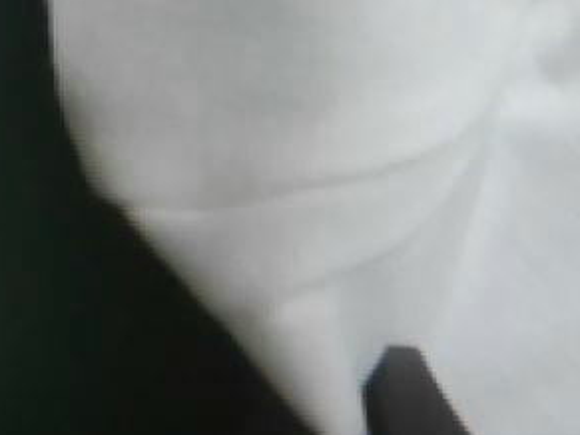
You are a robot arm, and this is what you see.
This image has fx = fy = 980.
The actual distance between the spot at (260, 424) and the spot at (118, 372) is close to 1.6in.
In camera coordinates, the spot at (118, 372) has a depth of 5.3in.
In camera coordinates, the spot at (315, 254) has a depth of 4.8in.
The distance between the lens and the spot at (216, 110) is 5.0in.
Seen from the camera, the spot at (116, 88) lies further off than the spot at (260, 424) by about 1.2in.
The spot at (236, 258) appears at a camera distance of 4.9in.
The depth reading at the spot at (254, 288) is 4.8in.
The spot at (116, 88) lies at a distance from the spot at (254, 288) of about 1.3in.
